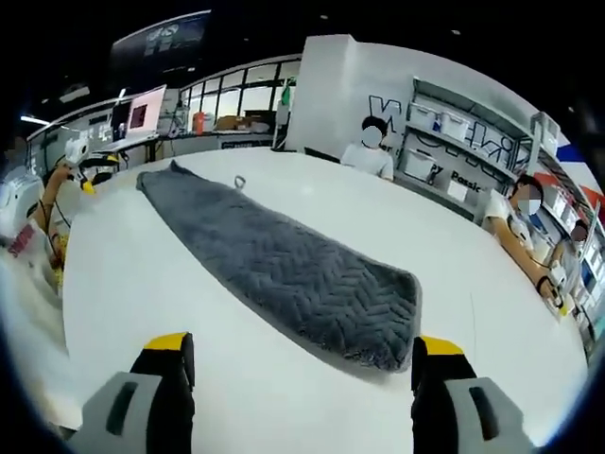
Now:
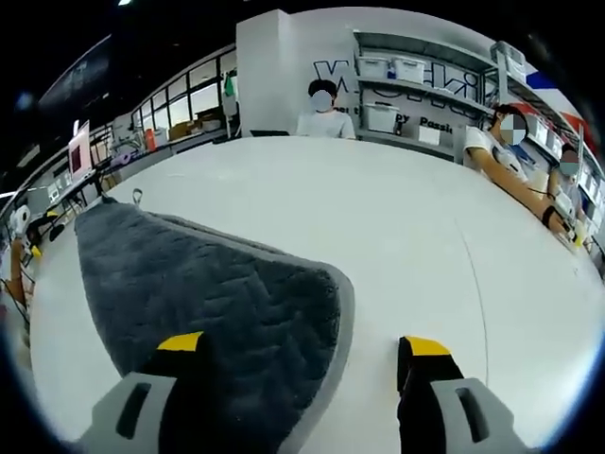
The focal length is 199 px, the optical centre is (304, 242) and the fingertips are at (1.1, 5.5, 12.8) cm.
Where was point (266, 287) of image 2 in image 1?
[375, 277]
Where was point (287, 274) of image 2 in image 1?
[387, 272]
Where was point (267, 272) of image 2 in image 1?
[372, 269]
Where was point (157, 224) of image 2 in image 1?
[270, 214]
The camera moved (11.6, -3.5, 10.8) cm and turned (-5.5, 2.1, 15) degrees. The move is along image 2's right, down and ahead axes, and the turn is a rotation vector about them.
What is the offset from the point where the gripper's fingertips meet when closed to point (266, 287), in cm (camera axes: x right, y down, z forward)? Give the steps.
Same point in image 1: (375, 277)
Lens distortion: too large to triangulate
Depth by eye ≈ 14.0 cm
Right of the camera = (x - centre x) · depth / focal length = (266 - 304) · 14.0 / 199 = -2.7 cm
Down from the camera = (y - centre y) · depth / focal length = (287 - 242) · 14.0 / 199 = 3.2 cm
From the fingertips = (right, down, depth) - fingertips = (-2.7, 3.2, 14.0) - (1.1, 5.5, 12.8) = (-3.8, -2.3, 1.2) cm
Is that point where the fingertips would close? no
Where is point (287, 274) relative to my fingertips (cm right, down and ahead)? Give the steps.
Same point in image 1: (387, 272)
Lens distortion: too large to triangulate
Depth by eye ≈ 14.3 cm
Right of the camera = (x - centre x) · depth / focal length = (287 - 304) · 14.3 / 199 = -1.2 cm
Down from the camera = (y - centre y) · depth / focal length = (274 - 242) · 14.3 / 199 = 2.3 cm
From the fingertips = (right, down, depth) - fingertips = (-1.2, 2.3, 14.3) - (1.1, 5.5, 12.8) = (-2.3, -3.2, 1.5) cm
Is that point where the fingertips would close? no
